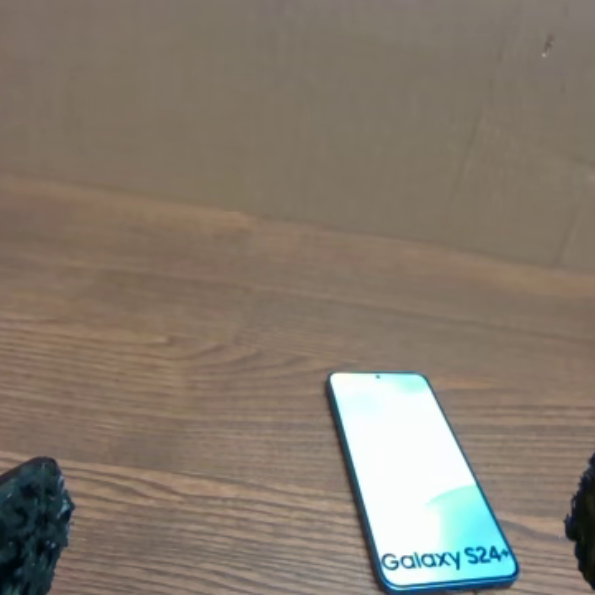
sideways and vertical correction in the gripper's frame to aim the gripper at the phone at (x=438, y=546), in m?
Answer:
0.056 metres right, 0.165 metres down
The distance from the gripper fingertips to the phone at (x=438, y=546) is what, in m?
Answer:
~0.213 metres
